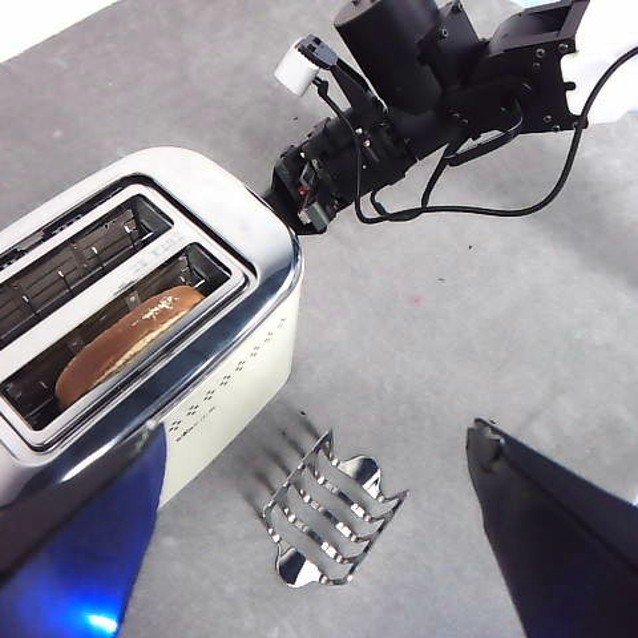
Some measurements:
the rack located at (327, 512) grasp width: 9 centimeters.
the rack located at (327, 512) distance from lens: 48 centimeters.
